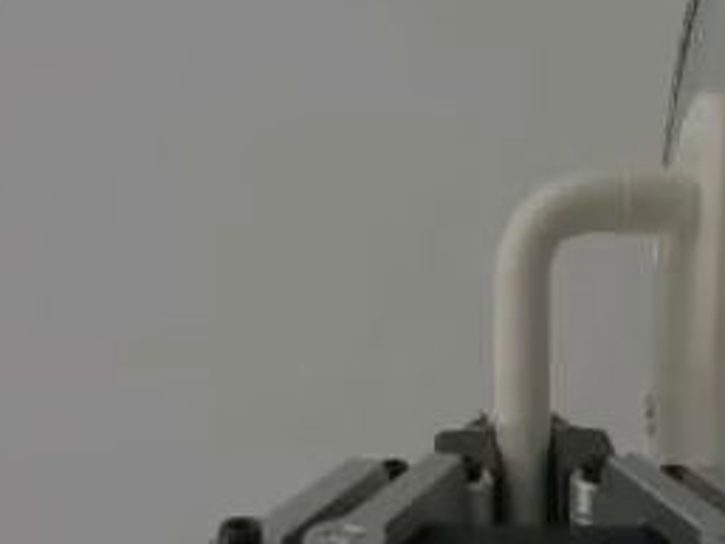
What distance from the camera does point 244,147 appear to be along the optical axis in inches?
24.83

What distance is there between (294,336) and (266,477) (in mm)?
106

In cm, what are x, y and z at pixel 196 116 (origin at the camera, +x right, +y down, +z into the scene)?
(-10.8, -10.4, 63.2)

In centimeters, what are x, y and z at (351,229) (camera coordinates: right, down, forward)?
(-0.6, -2.9, 62.9)

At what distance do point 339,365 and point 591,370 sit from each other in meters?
0.171

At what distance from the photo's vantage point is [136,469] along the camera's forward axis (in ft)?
2.284

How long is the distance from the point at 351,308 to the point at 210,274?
0.100 m

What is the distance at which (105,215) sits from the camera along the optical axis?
660mm

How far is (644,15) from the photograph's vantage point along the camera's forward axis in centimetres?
56.4

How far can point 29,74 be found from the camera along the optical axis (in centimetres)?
64.8

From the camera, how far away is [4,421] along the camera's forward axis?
0.708 m

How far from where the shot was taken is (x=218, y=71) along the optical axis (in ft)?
2.043

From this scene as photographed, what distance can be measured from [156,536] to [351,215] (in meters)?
0.278

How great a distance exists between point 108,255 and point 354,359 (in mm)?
183

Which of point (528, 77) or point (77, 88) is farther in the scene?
point (77, 88)

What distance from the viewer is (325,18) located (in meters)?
0.601

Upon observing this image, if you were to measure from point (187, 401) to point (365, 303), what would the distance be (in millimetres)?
147

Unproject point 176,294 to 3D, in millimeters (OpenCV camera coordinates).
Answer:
(-125, 15, 662)

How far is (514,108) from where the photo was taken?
0.591m
